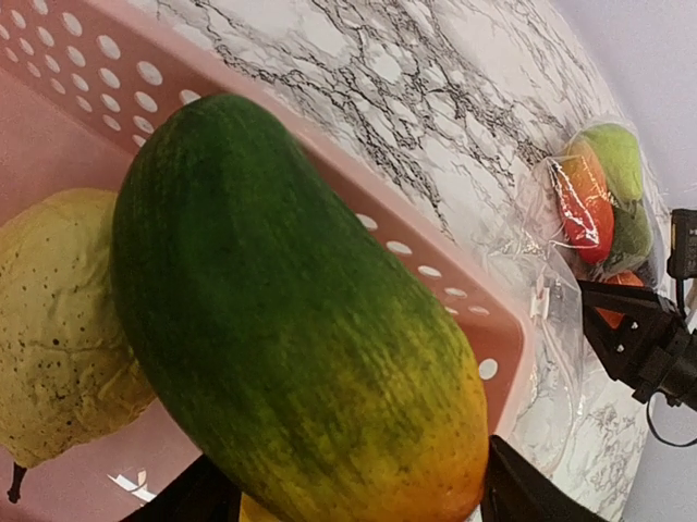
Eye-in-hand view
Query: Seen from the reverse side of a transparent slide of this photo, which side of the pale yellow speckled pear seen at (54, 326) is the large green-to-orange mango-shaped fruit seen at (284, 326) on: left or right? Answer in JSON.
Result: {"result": "left"}
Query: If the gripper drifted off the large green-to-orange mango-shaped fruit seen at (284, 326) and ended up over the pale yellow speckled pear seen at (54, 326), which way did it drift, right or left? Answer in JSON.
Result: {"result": "left"}
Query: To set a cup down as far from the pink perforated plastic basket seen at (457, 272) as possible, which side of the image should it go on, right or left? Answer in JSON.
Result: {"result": "left"}
